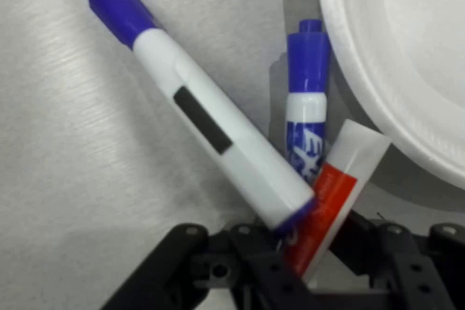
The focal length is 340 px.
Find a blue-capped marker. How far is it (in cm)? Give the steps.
Location: (309, 48)
Endpoints: (286, 100), (326, 101)
Size in pixels = √((326 − 286)² + (101 − 100)²) = 40 px
Physical size ≈ 1.6 cm
Distance = focal length × physical size / size in pixels = 340 × 1.6 / 40 = 13.6 cm
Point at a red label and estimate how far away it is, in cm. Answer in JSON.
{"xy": [334, 183], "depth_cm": 13.0}
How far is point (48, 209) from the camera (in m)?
0.179
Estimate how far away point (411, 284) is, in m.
0.089
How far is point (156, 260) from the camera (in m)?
0.106
